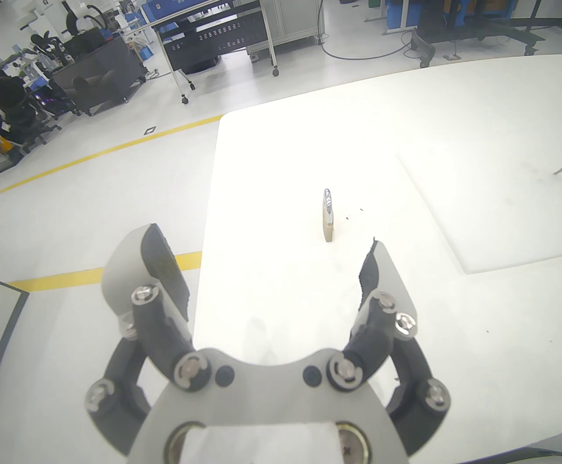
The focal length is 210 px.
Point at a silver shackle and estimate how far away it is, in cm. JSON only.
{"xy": [326, 217], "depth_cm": 23.2}
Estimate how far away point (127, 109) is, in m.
2.917
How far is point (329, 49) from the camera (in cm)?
247.6
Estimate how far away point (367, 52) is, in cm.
222.2
